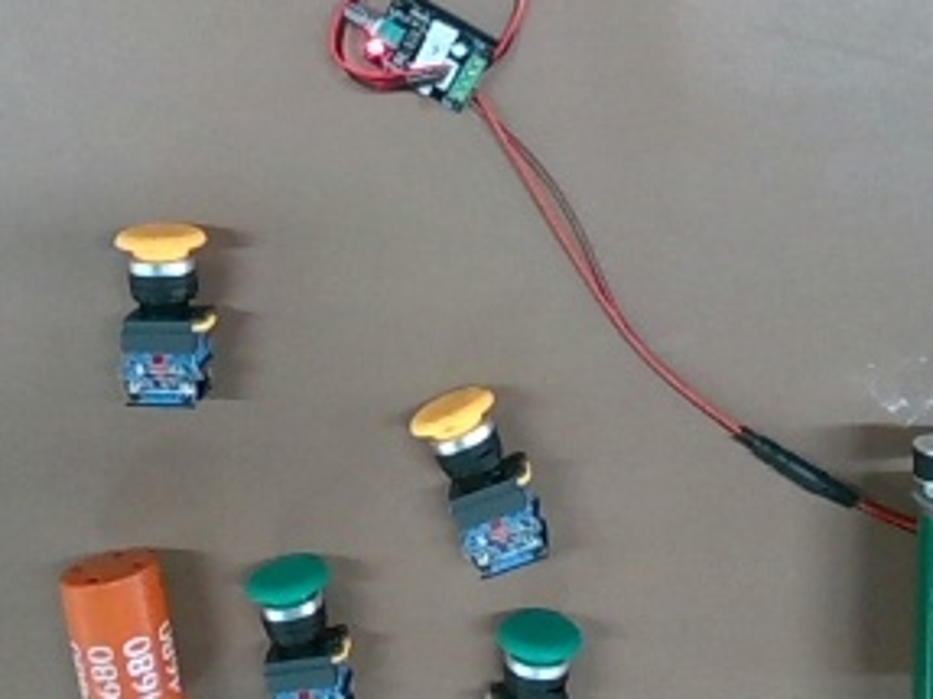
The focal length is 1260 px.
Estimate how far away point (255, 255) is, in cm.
57.0
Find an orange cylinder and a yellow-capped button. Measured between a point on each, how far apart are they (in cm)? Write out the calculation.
Orange cylinder: pixel (115, 609), depth ≈ 56.2 cm
Yellow-capped button: pixel (450, 414), depth ≈ 54.8 cm
Offset across the image ≈ 17.4 cm
Depth offset = 56.2 − 54.8 = 1.4 cm
Straight-line distance = √(offset across the image² + depth offset²) = √(17.4² + 1.4²) = 17.5 cm
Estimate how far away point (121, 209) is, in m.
0.573
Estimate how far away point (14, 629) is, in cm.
61.0
